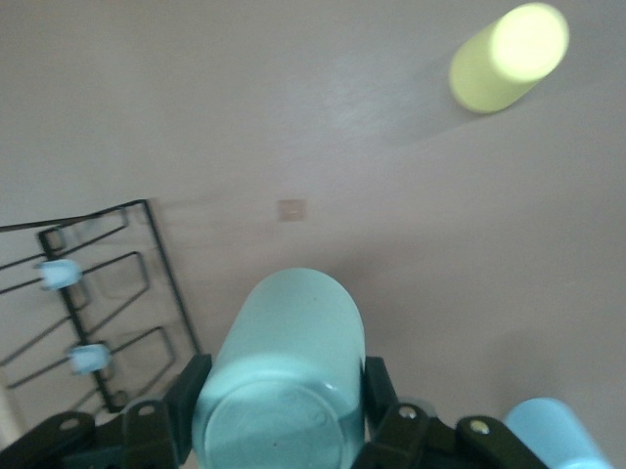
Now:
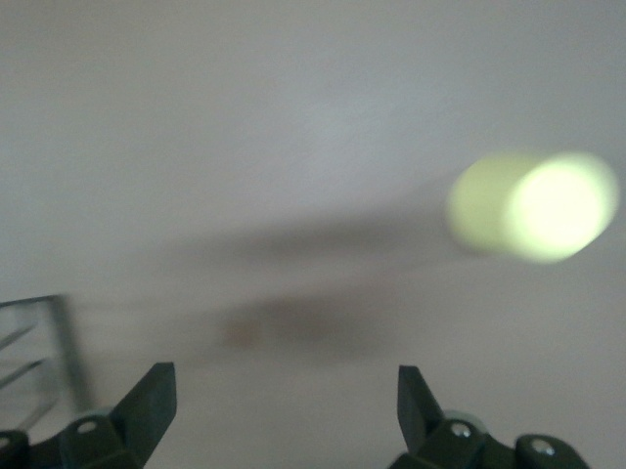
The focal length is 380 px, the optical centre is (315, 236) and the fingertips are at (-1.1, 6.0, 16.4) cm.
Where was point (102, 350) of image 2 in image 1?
[183, 240]
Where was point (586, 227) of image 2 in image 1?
[552, 51]
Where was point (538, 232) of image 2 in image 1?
[516, 61]
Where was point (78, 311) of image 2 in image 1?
[161, 210]
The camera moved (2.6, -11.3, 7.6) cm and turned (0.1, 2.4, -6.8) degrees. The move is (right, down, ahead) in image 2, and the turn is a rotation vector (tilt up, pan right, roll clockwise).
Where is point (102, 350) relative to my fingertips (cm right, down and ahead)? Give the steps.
Same point in image 1: (183, 240)
Lens distortion: small
Corrected for the turn = (183, 240) rotated by (-0.1, -2.4, 6.8) degrees = (165, 224)
Disparity in y = 224 - 350 = -126 px
Pixels from centre = 224 - 236 = -12 px
Depth = (focal length × move down - pixels from centre × move ahead) / disparity = (380 × (-11.3) - (-12) × 7.6) / (-126) = (-4294 - (-91.2)) / (-126) = -4202.8 / (-126) = 33.4 cm
Right of the camera ≈ -19.0 cm
Down from the camera ≈ 10.2 cm
Offset = (right, down, depth) - fingertips = (-19.0, 10.2, 33.4) - (-1.1, 6.0, 16.4) = (-17.9, 4.2, 17.0) cm
If I closed now, would that point be between the fingertips? no
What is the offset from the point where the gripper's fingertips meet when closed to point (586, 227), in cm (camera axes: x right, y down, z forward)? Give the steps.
Same point in image 1: (552, 51)
Lens distortion: small
Corrected for the turn = (552, 51) rotated by (-0.1, -2.4, 6.8) degrees = (550, 84)
Disparity in y = 84 - 227 = -143 px
Pixels from centre = 84 - 236 = -152 px
Depth = (focal length × move down - pixels from centre × move ahead) / disparity = (380 × (-11.3) - (-152) × 7.6) / (-143) = (-4294 - (-1155.2)) / (-143) = -3138.8 / (-143) = 21.9 cm
Right of the camera ≈ 15.8 cm
Down from the camera ≈ -0.5 cm
Offset = (right, down, depth) - fingertips = (15.8, -0.5, 21.9) - (-1.1, 6.0, 16.4) = (16.9, -6.5, 5.5) cm
If I closed now, would that point be between the fingertips? no
